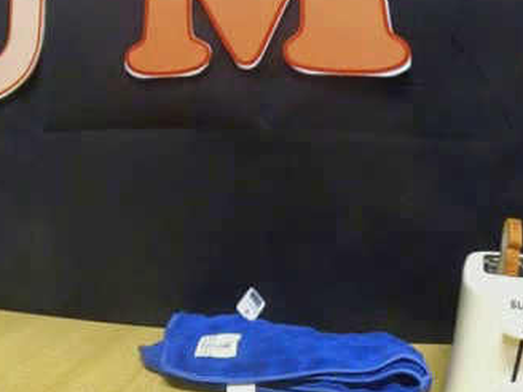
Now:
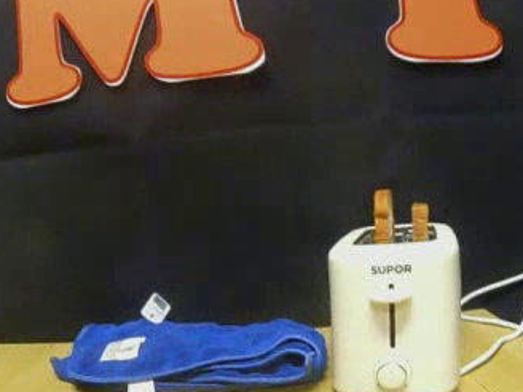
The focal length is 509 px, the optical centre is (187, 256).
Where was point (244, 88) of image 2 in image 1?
[381, 91]
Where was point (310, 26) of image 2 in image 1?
[456, 38]
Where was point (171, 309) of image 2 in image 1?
[266, 307]
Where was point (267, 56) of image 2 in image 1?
[411, 62]
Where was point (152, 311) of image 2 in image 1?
[247, 306]
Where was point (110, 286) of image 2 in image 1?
[203, 273]
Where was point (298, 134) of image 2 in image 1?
[432, 146]
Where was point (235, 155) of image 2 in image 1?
[365, 158]
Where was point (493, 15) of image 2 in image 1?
out of view
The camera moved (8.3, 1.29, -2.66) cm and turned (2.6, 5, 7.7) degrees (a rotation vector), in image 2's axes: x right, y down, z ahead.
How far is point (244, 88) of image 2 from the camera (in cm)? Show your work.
Match in image 1: (381, 91)
Lens distortion: too large to triangulate
Depth by eye ≈ 58.7 cm
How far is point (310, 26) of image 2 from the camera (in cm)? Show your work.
Match in image 1: (456, 38)
Lens distortion: too large to triangulate
Depth by eye ≈ 54.2 cm
